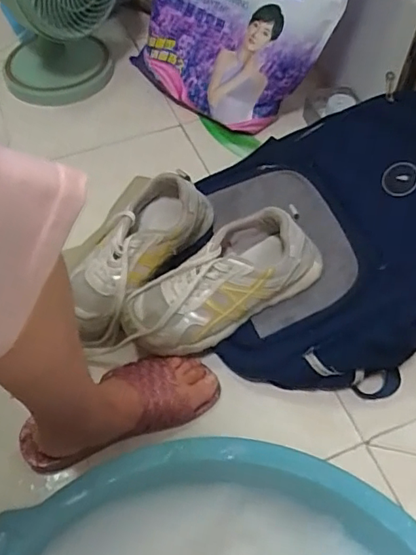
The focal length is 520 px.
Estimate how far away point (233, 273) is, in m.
0.59
